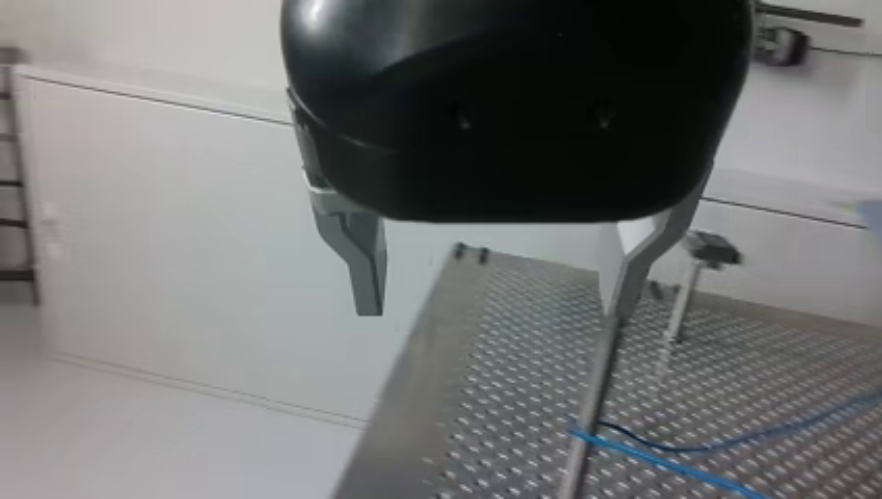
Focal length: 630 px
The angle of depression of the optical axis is 21 degrees.
